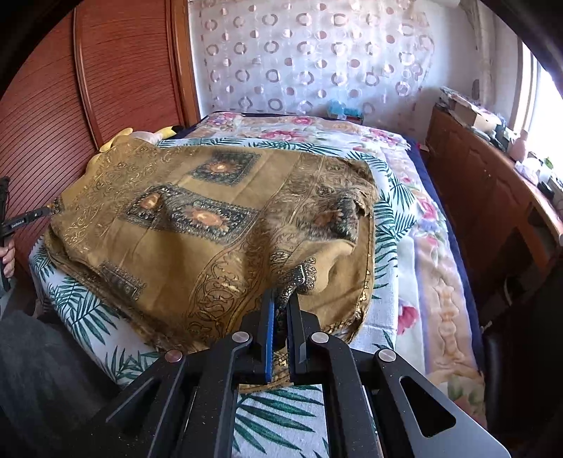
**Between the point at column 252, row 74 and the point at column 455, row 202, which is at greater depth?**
the point at column 252, row 74

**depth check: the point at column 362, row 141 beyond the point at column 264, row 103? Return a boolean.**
false

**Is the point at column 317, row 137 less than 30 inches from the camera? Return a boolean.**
false

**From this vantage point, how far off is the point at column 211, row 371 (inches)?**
2.4 inches

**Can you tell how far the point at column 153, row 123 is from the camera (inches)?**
39.3 inches

